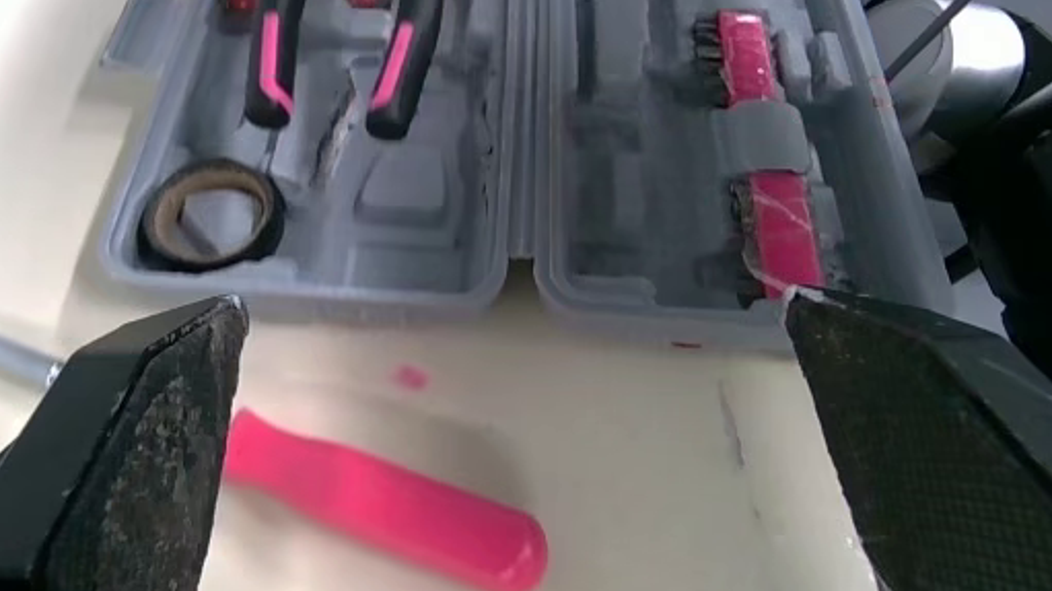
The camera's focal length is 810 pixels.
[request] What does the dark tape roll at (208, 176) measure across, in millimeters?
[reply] A gripper closing on the dark tape roll at (208, 176) needs an opening of about 43 millimeters.
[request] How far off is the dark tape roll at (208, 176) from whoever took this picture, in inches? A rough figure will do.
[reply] The range from the camera to the dark tape roll at (208, 176) is 10 inches.
